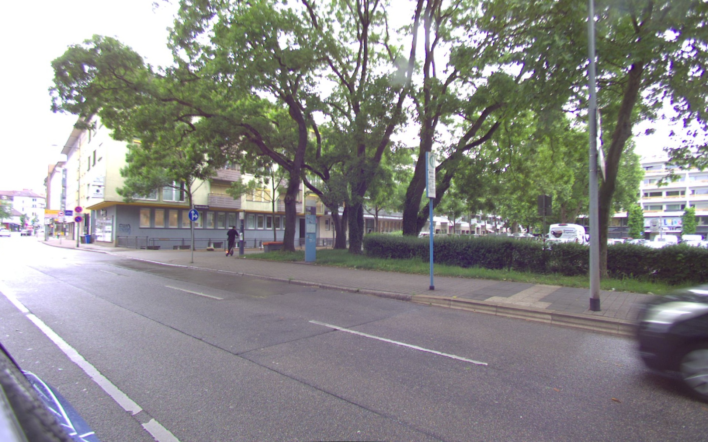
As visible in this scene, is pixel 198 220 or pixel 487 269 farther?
pixel 198 220

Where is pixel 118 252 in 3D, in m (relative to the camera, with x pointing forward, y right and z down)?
(25.93, -16.22, 2.25)

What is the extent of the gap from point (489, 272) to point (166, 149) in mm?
20364

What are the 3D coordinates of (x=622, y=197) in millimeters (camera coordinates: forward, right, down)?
(48936, 36402, -2889)

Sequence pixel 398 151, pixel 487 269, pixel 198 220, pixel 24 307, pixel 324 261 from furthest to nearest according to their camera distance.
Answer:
1. pixel 398 151
2. pixel 198 220
3. pixel 324 261
4. pixel 487 269
5. pixel 24 307

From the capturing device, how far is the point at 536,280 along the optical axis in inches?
415

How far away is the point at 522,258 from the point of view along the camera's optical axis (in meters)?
13.1

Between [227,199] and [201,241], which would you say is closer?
[201,241]

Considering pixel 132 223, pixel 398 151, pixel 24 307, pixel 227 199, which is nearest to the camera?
pixel 24 307

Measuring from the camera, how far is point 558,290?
887cm

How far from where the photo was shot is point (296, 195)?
20.5m

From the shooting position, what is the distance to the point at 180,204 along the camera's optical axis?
35096 millimetres

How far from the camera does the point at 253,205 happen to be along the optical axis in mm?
41965

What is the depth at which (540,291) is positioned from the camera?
28.8ft

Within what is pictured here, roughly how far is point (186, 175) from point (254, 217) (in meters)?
19.1

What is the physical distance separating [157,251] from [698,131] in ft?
101

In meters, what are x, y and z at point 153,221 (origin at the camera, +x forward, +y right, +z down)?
(34.34, -18.25, 0.19)

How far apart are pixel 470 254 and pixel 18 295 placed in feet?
44.1

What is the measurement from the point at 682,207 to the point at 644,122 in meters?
84.7

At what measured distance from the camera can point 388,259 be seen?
16.8 metres

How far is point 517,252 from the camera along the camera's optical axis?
45.2 ft

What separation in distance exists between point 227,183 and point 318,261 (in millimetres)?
26754

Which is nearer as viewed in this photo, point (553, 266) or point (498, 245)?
point (553, 266)
